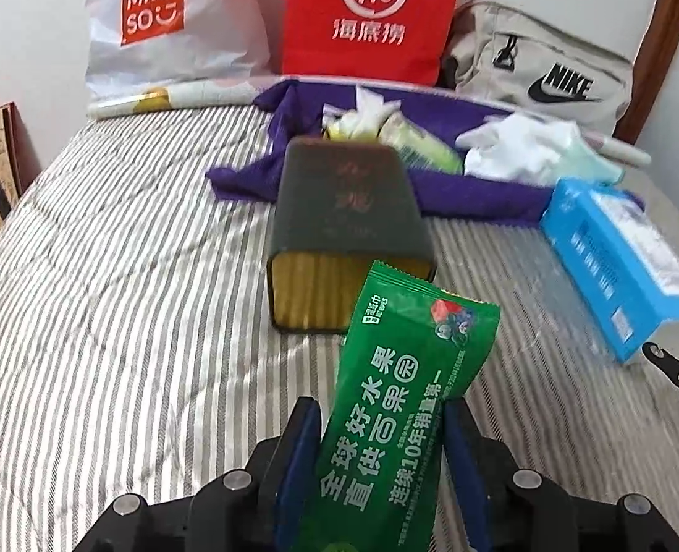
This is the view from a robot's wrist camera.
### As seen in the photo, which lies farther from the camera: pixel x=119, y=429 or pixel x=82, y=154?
pixel x=82, y=154

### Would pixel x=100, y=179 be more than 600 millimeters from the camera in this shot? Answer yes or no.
no

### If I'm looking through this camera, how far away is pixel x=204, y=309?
218 millimeters

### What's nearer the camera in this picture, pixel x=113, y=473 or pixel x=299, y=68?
pixel x=113, y=473

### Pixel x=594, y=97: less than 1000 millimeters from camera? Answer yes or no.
yes

